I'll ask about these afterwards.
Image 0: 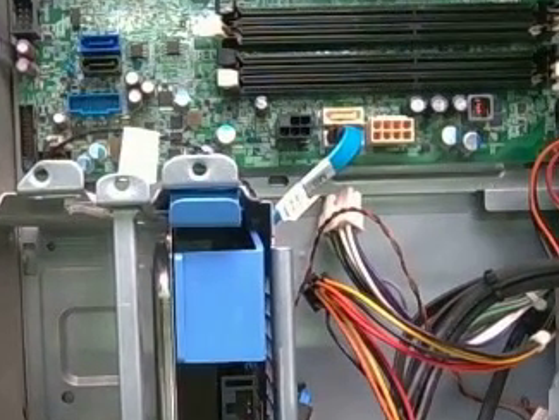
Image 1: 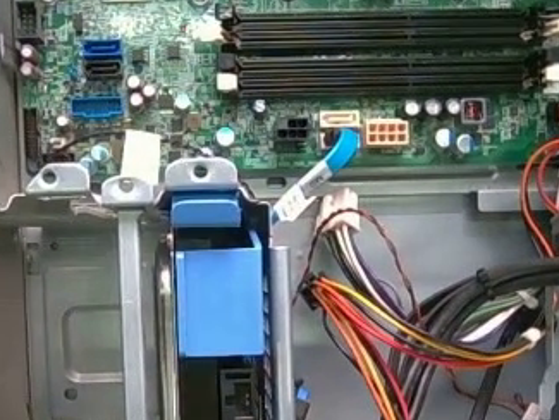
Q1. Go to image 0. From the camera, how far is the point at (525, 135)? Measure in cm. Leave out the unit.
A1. 32.0

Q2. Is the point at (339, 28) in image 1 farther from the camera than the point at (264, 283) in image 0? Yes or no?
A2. yes

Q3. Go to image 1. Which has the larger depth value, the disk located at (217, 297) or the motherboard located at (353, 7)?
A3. motherboard

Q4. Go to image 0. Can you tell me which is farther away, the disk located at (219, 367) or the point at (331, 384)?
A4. point at (331, 384)

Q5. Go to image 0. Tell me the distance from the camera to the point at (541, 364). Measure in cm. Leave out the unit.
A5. 33.0

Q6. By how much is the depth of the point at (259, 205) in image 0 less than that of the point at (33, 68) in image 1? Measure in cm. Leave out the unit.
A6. 12.6

